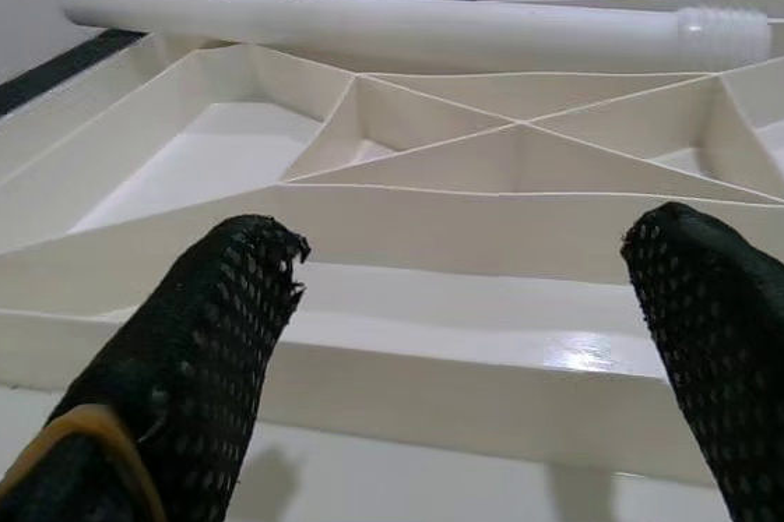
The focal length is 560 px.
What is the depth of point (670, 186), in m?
0.194
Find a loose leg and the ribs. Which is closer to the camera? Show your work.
Loose leg: at (410, 24), depth ~ 30.0 cm
Ribs: at (521, 158), depth ~ 22.7 cm
Compare the depths: 22.7 < 30.0
Closer: ribs
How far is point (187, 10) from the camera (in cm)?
32.8
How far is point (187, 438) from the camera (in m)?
0.063
